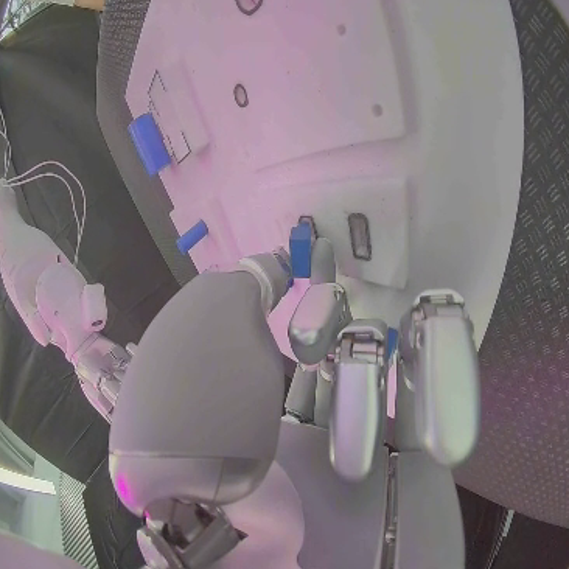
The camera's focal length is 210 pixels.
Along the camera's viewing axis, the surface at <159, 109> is 6.2 inches out.
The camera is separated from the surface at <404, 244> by 4.0 inches.
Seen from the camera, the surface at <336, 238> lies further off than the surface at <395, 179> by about 1.6 inches.
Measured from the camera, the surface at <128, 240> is 34.7 inches away.
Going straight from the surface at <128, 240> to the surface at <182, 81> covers 40.3 inches.
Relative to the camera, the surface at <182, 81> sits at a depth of 5.4 inches.
